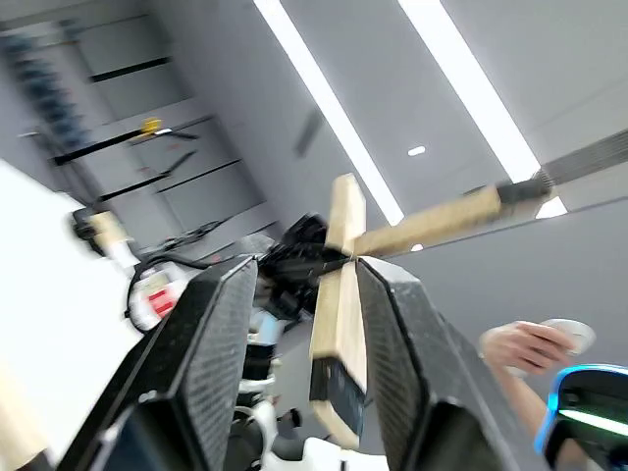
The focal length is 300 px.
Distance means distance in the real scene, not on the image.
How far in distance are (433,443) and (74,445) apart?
0.208ft

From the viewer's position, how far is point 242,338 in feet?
0.27

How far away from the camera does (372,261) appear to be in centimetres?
8.7

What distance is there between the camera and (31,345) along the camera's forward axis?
37.4 cm

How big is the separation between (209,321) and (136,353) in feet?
0.05

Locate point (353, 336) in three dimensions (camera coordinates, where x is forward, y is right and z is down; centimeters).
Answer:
(19.1, 2.6, 5.5)

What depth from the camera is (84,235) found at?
2.463 ft

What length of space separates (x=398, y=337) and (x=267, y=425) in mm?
351

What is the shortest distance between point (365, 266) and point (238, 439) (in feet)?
1.04

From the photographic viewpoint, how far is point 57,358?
0.41 metres

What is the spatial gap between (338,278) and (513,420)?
0.15 meters

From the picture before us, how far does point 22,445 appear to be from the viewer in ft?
0.88

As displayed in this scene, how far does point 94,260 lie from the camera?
0.76 meters

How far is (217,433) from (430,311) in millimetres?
54

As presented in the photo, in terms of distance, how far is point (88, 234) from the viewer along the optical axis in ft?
2.48

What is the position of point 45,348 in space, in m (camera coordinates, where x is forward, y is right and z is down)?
(0.398, -0.361, 0.132)

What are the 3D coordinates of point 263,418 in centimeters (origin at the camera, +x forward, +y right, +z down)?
(34.8, -5.9, 19.6)

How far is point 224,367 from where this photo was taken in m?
0.07
